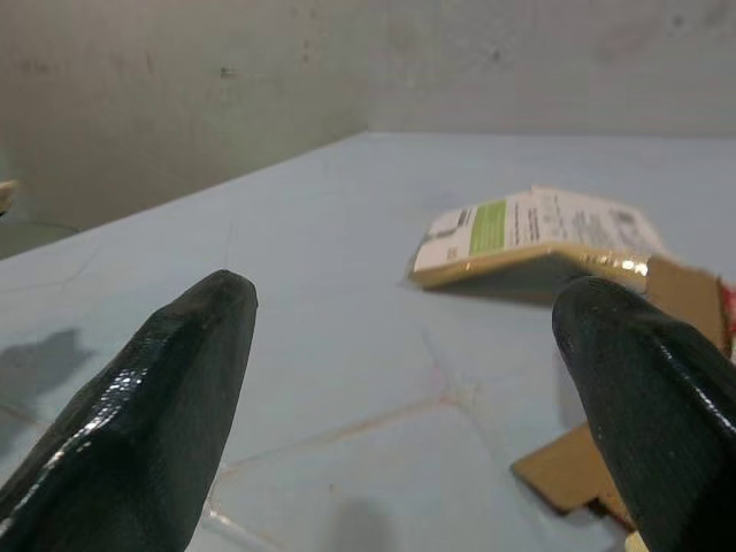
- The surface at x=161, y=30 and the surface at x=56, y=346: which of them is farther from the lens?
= surface at x=161, y=30
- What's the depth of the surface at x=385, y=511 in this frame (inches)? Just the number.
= 6.1
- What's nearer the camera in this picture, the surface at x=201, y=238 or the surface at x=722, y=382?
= surface at x=722, y=382
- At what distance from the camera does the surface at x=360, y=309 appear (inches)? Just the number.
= 10.8
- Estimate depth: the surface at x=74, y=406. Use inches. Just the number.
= 2.3
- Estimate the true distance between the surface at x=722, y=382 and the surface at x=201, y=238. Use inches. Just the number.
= 15.1
